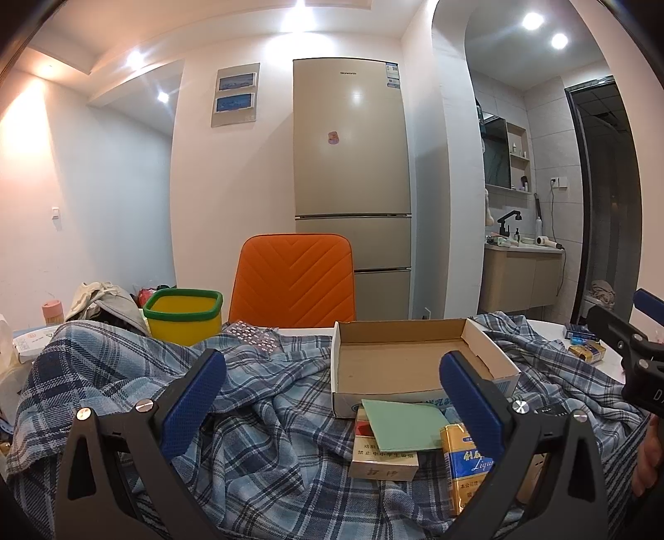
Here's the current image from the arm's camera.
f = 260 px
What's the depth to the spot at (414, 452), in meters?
It's roughly 0.169 m from the lens.
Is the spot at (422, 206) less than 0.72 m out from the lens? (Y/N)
N
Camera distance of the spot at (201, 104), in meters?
1.309 m.
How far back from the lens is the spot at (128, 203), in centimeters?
Roughly 223.9 cm.
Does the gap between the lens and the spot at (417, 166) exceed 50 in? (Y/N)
Y
